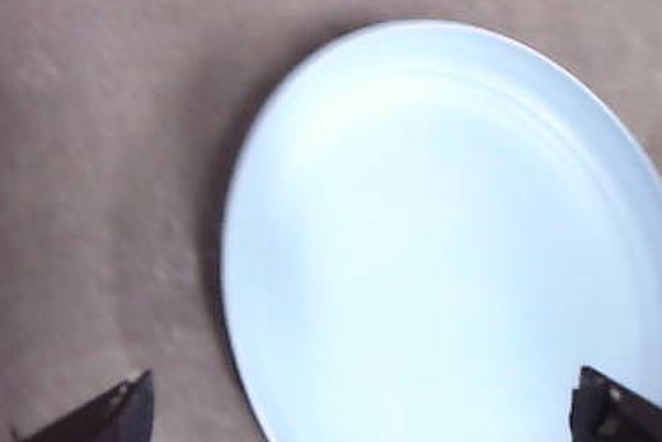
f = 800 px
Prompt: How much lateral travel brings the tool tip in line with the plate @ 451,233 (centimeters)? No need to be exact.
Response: right by 3

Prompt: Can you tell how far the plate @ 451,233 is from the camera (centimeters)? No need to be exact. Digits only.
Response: 31

